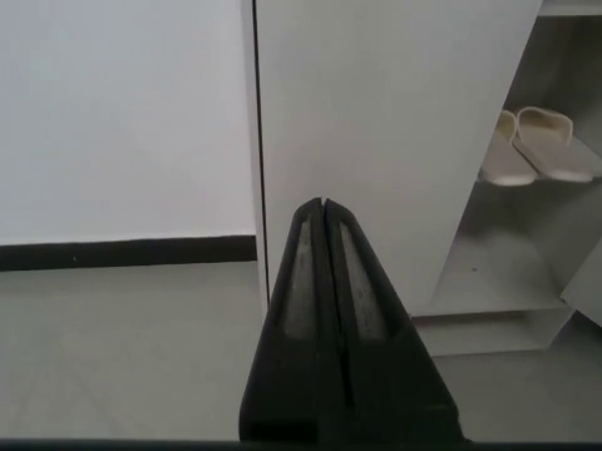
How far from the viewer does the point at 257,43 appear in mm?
315

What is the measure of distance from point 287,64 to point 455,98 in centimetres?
15.6

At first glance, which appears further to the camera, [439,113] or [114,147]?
[114,147]

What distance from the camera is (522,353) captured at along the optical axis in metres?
0.70

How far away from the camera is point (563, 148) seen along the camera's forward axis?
0.56 meters

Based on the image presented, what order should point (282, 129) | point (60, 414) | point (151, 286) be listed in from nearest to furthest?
point (282, 129) → point (60, 414) → point (151, 286)

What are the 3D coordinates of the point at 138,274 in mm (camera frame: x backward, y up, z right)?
(-788, -97, -316)

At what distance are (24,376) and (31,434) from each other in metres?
0.12

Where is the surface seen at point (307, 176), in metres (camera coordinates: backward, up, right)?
(-0.404, 0.048, 0.006)

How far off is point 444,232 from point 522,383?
1.178ft

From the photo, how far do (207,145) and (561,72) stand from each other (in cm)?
55.6

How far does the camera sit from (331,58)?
0.33m

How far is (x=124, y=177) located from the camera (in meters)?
0.69

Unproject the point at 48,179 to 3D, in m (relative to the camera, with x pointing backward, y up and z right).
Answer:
(-0.675, 0.077, -0.424)

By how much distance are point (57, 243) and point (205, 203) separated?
296mm

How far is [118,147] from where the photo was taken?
65.0 cm

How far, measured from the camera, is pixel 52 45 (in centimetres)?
54.9

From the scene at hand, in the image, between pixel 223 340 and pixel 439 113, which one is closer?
pixel 439 113

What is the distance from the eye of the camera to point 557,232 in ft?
2.15

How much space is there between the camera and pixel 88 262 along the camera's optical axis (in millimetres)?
781

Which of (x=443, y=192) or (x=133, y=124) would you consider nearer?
(x=443, y=192)

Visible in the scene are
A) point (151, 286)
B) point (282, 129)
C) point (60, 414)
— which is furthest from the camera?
point (151, 286)

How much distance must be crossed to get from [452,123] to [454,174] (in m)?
0.06
